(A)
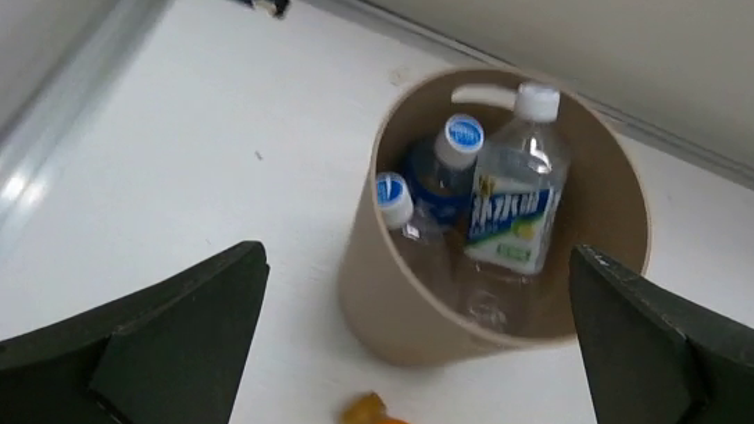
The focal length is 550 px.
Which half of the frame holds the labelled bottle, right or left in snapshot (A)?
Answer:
Right.
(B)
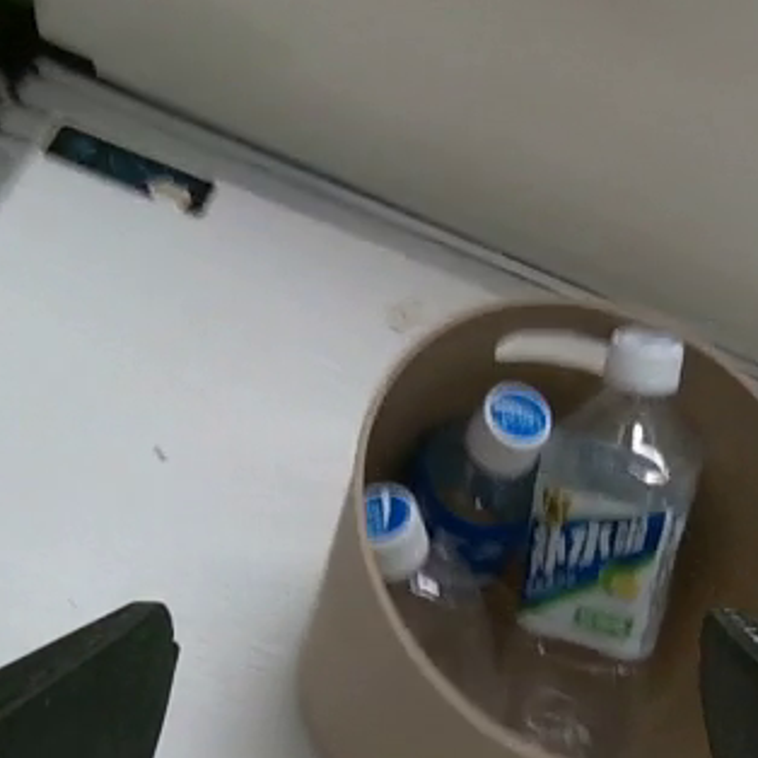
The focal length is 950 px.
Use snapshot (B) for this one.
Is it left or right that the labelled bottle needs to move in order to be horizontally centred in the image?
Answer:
Left.
